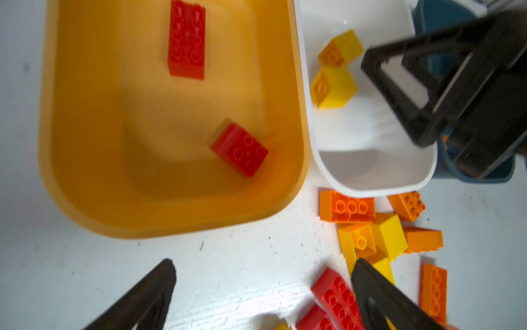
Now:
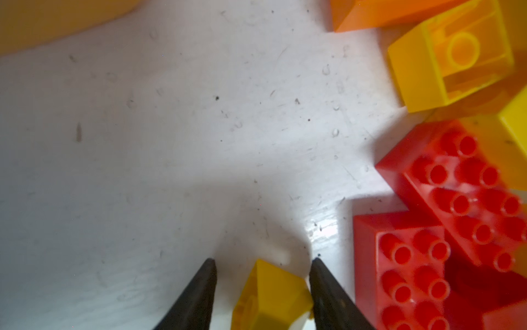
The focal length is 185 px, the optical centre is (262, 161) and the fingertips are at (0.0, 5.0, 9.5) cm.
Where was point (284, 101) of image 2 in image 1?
[296, 244]
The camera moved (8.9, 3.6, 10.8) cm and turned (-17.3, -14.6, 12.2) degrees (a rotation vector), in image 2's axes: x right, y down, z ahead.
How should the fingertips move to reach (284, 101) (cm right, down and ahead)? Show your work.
In image 1: (296, 244)
Lens distortion: small, but non-square pixels can throw off triangulation
Depth by eye ≈ 9.1 cm
Right of the camera ≈ 1.1 cm
Down from the camera ≈ -2.8 cm
Offset = (right, down, depth) - fingertips = (1.1, -2.8, 9.1) - (0.0, 5.0, 9.5) = (1.1, -7.8, -0.4) cm
Between the fingers? no
